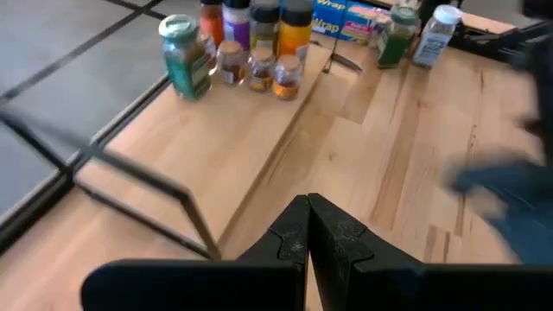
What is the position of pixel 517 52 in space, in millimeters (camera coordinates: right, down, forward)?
(509, -226, 590)

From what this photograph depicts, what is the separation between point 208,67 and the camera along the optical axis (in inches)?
15.84

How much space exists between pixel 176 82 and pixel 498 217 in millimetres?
381

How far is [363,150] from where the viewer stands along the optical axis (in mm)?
439

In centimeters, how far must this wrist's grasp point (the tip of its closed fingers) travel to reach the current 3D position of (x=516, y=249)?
16.4

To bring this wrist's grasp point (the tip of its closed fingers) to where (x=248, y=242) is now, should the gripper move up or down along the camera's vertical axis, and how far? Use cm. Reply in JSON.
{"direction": "down", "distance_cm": 8.5}

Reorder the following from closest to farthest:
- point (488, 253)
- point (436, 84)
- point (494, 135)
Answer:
point (488, 253), point (494, 135), point (436, 84)

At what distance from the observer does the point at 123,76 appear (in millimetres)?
1667

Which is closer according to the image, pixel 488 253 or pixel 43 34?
pixel 488 253

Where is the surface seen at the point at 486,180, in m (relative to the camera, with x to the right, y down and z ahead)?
(0.122, 0.013, 0.161)

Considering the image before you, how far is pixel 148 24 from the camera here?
199.2cm

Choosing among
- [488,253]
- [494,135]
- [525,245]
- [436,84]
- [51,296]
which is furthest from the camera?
[436,84]

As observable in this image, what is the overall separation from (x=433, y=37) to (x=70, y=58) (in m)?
2.040

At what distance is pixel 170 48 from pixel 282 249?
34.8 cm

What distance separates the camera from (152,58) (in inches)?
70.05

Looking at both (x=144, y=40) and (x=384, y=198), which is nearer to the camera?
(x=384, y=198)

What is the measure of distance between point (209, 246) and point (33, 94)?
187.0cm

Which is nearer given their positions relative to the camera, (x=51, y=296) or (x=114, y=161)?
(x=114, y=161)

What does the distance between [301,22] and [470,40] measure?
1.475ft

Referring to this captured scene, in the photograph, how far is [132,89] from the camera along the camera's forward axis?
1.604 metres

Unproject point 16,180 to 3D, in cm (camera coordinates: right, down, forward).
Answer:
(-118.3, 9.9, 125.4)

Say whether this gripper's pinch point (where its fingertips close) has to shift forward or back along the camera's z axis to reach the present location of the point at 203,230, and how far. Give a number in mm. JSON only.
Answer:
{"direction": "forward", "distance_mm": 123}

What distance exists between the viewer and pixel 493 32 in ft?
2.117

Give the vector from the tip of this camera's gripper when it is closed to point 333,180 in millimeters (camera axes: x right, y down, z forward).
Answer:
(71, 13, 296)

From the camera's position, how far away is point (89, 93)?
1.568 m

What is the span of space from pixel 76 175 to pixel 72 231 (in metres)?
0.070

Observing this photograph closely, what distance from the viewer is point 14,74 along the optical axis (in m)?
1.622
